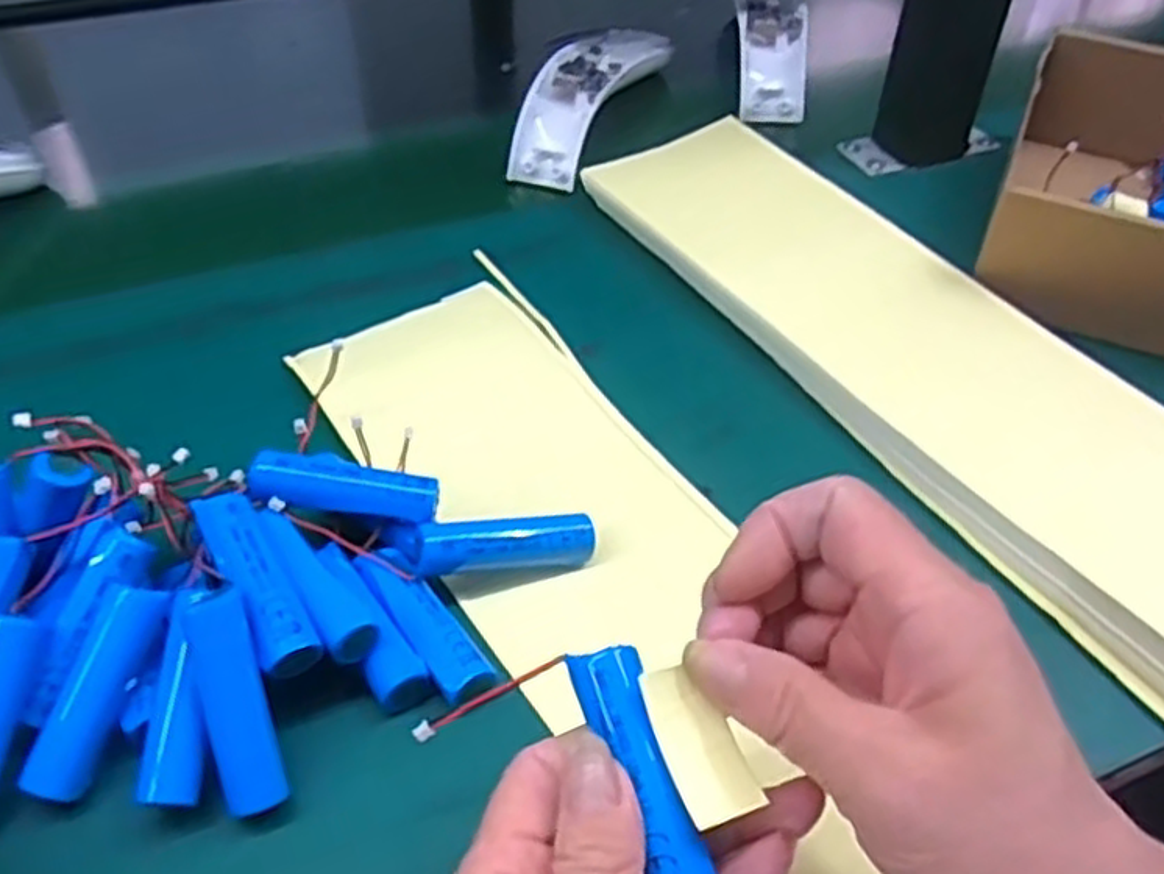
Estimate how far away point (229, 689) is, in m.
0.299
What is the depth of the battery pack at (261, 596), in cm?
32.4
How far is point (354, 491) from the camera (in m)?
0.348
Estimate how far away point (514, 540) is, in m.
0.354
